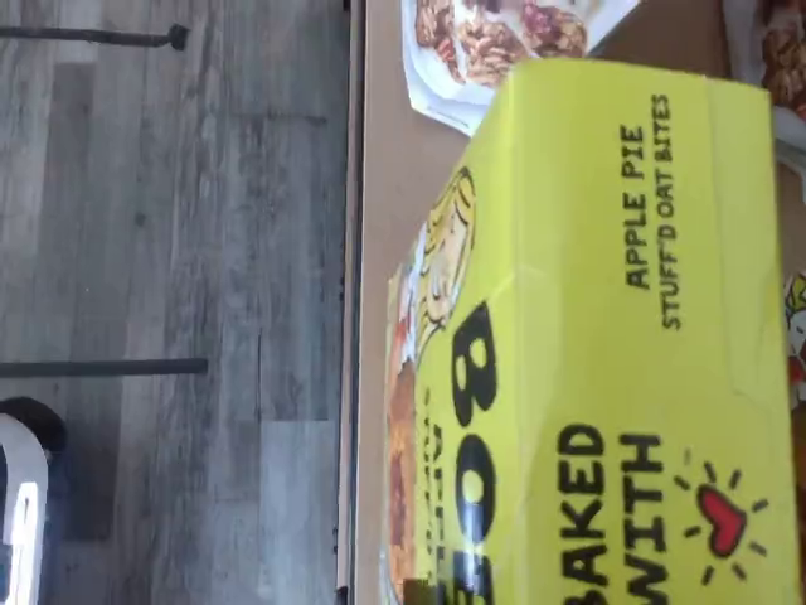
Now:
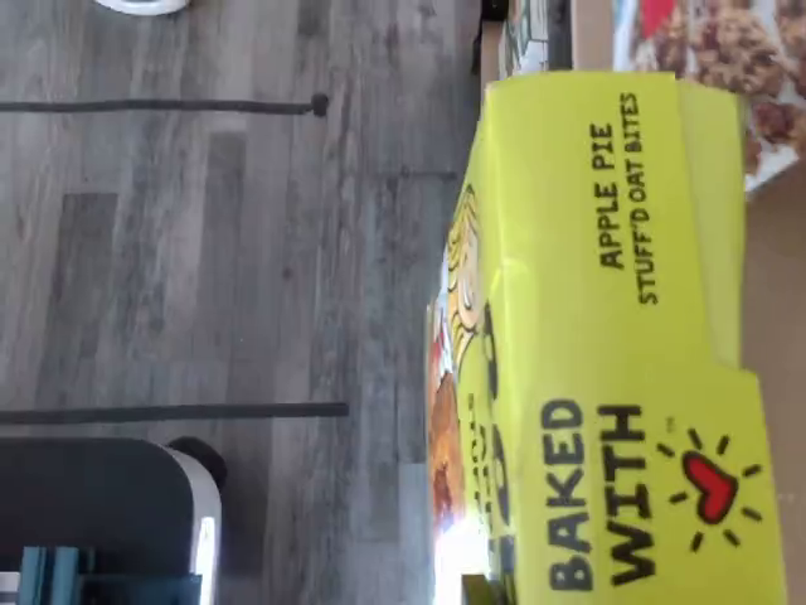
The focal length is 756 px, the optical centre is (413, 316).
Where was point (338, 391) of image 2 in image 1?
[196, 346]
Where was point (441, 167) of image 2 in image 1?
[310, 109]
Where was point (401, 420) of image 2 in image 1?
[264, 376]
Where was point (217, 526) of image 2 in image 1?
[41, 492]
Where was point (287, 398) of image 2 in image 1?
[139, 355]
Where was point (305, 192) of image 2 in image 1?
[161, 131]
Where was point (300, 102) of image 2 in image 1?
[156, 34]
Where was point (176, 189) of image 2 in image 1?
[15, 124]
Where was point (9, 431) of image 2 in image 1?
out of view
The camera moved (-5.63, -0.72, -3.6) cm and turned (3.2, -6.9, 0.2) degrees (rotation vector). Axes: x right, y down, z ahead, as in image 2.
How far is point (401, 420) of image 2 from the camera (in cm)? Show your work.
In image 1: (264, 376)
Lens distortion: small
Without the rotation = (264, 376) rotated by (-3.2, 6.9, -0.2) degrees = (357, 418)
Disparity in x = 357 - 401 = -44 px
Pixels from centre = 357 - 413 = -56 px
Depth = (focal length * move right - pixels from centre * move ahead) / disparity = (756 * (-5.63) - (-56) * (-3.6)) / (-44) = (-4256.28 - 201.6) / (-44) = -4457.88 / (-44) = 101.3 cm
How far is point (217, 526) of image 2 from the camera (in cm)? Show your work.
In image 1: (41, 492)
Lens distortion: small
Without the rotation = (41, 492) rotated by (-3.2, 6.9, -0.2) degrees = (145, 528)
Disparity in x = 145 - 217 = -72 px
Pixels from centre = 145 - 413 = -268 px
Depth = (focal length * move right - pixels from centre * move ahead) / disparity = (756 * (-5.63) - (-268) * (-3.6)) / (-72) = (-4256.28 - 964.8) / (-72) = -5221.08 / (-72) = 72.5 cm
